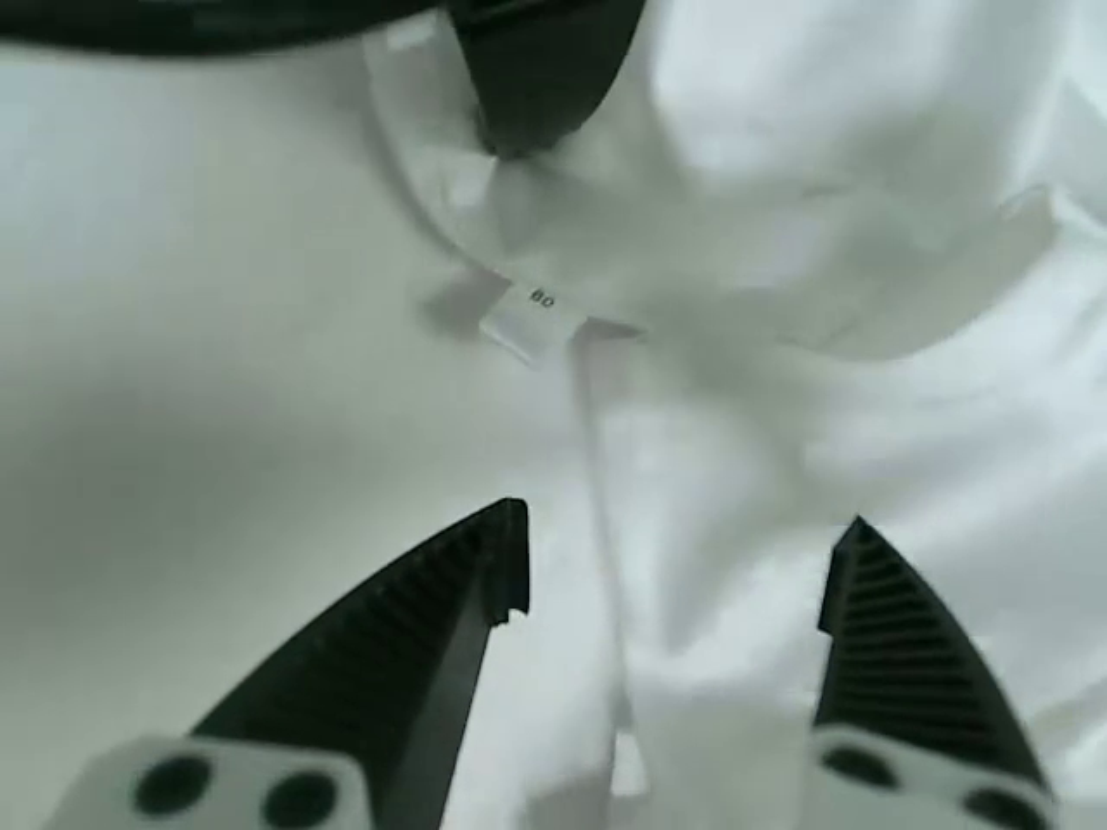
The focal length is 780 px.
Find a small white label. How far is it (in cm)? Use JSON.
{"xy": [533, 322], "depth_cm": 15.1}
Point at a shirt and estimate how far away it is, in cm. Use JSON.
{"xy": [832, 344], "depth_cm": 16.0}
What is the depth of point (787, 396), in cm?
16.0
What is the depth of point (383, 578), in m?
0.11
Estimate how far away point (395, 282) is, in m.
0.15
